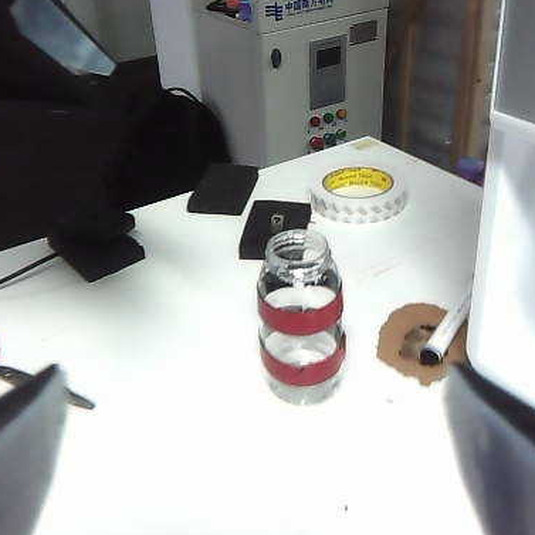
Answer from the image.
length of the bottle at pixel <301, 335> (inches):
5
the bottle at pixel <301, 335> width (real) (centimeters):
6
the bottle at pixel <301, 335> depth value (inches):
18
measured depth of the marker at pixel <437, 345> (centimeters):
53
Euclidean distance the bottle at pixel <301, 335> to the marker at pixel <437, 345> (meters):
0.14
